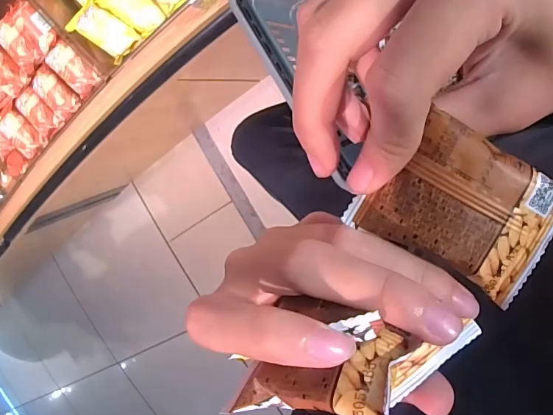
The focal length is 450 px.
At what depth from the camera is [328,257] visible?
143 millimetres

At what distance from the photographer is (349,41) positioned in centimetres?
13.0

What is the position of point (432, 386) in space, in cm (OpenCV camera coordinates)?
(5.4, 6.3, 14.3)

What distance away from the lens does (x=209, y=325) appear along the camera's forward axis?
5.43 inches

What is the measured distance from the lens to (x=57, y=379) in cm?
189.0

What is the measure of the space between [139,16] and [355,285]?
0.560 metres

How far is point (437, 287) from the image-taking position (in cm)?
15.0

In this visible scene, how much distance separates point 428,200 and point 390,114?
0.119 ft

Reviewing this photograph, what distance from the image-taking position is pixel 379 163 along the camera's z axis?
14.8 centimetres

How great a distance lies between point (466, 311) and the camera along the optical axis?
0.153 meters

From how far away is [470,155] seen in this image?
0.450 ft

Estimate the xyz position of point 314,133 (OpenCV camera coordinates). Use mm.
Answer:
(13, -25, 152)

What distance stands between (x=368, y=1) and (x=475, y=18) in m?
0.033

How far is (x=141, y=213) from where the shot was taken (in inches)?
57.78

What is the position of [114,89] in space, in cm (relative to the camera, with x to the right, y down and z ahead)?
(-27.1, -19.3, 69.8)
